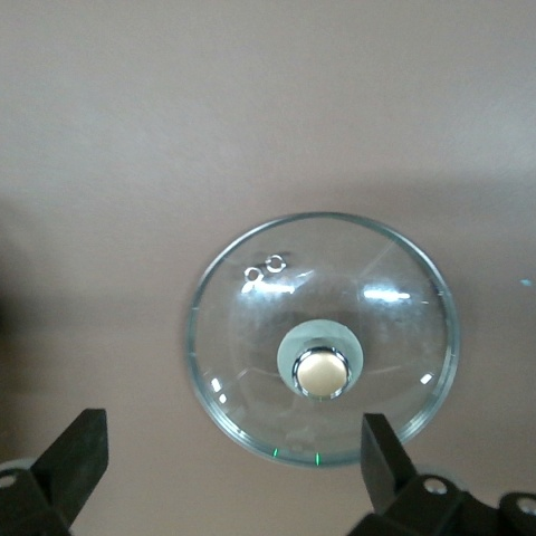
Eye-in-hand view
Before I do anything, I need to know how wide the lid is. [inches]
9.7 inches

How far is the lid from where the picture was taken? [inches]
15.5 inches

